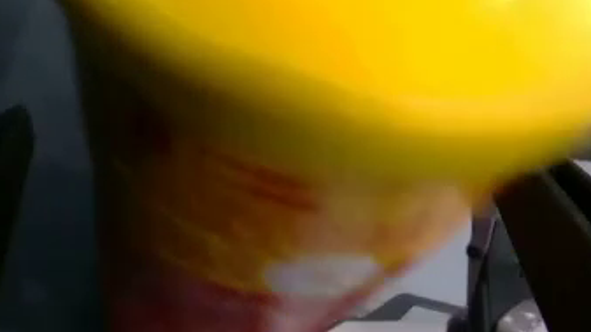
From the viewpoint of this photo, the spot at pixel (563,208) is 11 centimeters away.
The distance between the lens and the spot at pixel (81,331) is 22 centimeters.
Measured from the camera, the spot at pixel (590,230) is 10 centimeters away.
